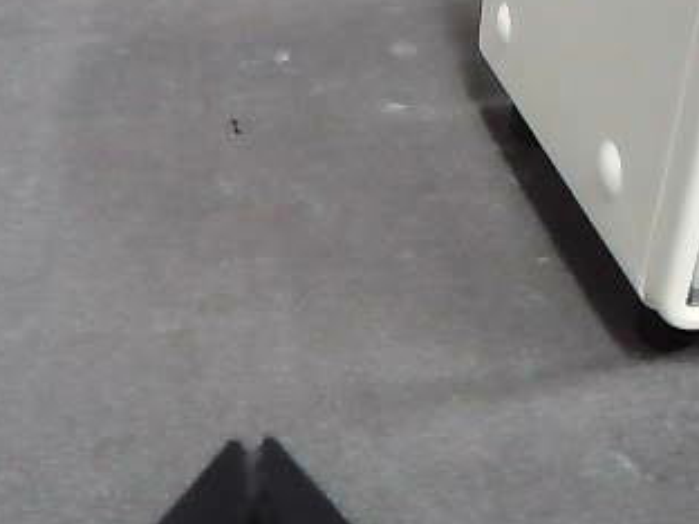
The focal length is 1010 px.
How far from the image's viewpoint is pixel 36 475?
11.26 inches

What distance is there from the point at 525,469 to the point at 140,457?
0.109 metres

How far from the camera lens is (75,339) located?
0.337 m

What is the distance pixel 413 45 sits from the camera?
0.552 m

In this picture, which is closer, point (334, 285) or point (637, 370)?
point (637, 370)

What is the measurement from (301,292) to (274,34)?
0.247 meters

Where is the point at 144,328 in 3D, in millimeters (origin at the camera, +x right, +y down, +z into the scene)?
(-70, 23, 343)

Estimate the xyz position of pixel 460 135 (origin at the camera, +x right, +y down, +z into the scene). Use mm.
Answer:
(50, -57, 464)

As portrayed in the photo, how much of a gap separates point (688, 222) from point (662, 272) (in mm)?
19

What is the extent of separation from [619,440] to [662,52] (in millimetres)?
111

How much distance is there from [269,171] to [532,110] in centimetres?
11.2

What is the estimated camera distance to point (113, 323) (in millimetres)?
345

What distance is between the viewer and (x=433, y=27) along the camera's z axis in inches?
22.59

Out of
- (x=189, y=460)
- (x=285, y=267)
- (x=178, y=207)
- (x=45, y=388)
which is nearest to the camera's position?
(x=189, y=460)

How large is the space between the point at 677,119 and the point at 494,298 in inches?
4.01

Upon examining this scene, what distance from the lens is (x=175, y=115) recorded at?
480 mm

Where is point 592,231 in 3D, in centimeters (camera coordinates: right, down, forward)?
(9.2, -1.2, 39.8)

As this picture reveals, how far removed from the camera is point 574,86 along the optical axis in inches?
13.88

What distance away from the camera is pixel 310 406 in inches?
12.32

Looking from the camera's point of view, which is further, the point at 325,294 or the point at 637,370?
the point at 325,294

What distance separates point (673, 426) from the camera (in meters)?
0.311

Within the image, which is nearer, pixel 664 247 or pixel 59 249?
pixel 664 247

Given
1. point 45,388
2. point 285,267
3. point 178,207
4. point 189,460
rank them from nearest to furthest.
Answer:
point 189,460
point 45,388
point 285,267
point 178,207
